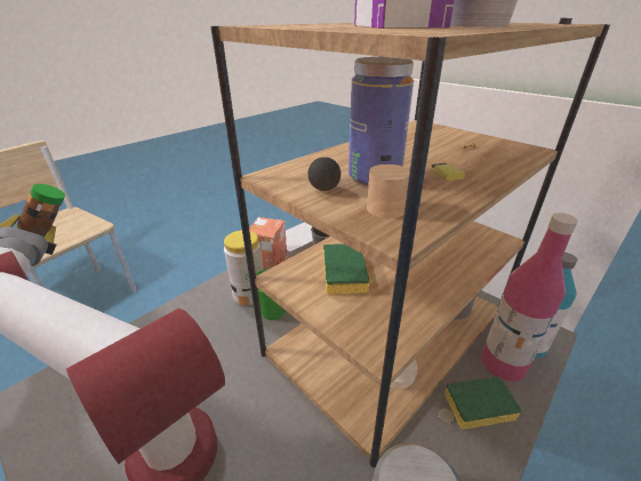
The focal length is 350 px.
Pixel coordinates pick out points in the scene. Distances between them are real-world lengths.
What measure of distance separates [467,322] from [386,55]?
0.60m

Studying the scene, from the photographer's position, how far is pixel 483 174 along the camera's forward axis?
0.46m

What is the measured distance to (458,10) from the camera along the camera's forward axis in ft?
1.18

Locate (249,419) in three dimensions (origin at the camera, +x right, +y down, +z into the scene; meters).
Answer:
(-0.110, 0.279, 0.548)

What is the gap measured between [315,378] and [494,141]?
0.50m

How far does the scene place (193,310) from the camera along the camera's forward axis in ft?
2.46

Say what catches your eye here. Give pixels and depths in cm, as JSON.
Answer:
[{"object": "cylinder", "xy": [387, 191], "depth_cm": 34.7}, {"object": "sponge", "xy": [344, 270], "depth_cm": 52.3}, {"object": "bottle", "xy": [529, 304], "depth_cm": 50.7}, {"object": "jar", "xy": [240, 265], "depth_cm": 69.2}]

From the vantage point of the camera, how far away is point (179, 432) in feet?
1.46

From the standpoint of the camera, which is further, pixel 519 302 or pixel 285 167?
pixel 519 302

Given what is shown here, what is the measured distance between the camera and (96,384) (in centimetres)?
26.5

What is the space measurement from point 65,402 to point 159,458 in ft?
0.82

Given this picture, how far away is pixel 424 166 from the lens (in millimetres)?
246

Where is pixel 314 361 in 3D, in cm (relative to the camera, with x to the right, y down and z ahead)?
(-1.0, 21.4, 62.0)

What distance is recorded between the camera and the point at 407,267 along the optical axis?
0.29 metres

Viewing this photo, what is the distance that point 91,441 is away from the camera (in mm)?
525

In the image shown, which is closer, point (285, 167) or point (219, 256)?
point (285, 167)

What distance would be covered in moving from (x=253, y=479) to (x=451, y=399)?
1.035ft

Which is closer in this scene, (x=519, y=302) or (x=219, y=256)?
(x=519, y=302)
